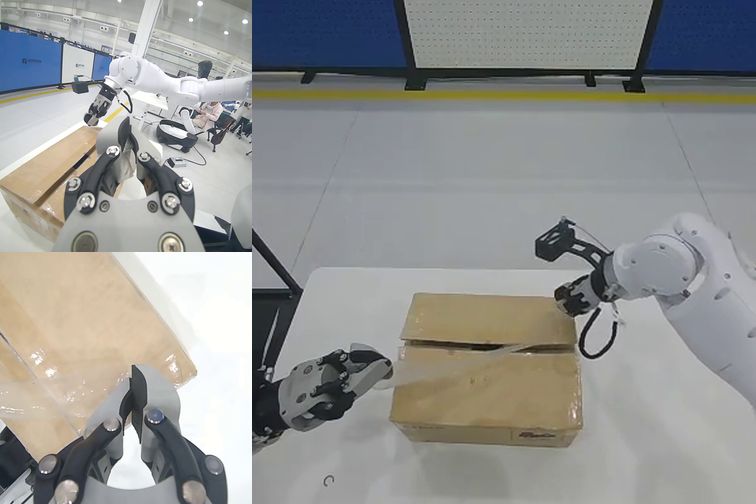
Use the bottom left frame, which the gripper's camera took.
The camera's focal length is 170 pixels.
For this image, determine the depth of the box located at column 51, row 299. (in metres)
roughly 0.151 metres
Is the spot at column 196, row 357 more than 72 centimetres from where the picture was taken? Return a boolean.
false
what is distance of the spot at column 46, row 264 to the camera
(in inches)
roughly 5.8 inches
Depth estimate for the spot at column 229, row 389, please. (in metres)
roughly 0.288 metres
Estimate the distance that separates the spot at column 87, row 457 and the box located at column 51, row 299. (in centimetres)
roughly 14.0 centimetres
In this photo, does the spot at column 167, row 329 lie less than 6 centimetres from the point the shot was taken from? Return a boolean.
false
